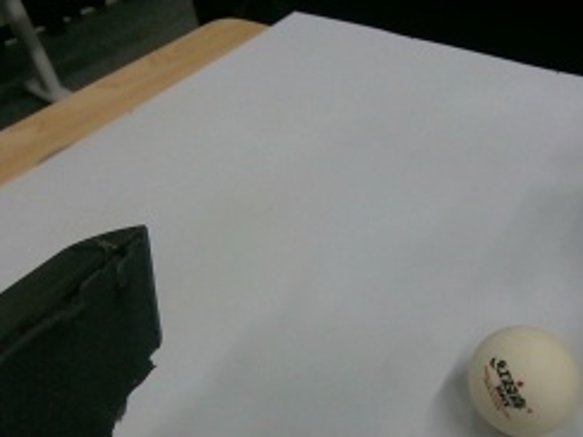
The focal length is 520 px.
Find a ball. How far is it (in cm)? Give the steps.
Pixel: (522, 380)
Endpoints: (467, 382), (579, 382)
Apparent size = 579 - 467 = 112 px
Actual size ≈ 3.8 cm
Depth = focal length · actual size / apparent size = 520 · 3.8 / 112 = 17.6 cm
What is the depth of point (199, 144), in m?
0.341
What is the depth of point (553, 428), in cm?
17.9
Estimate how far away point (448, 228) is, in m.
0.281
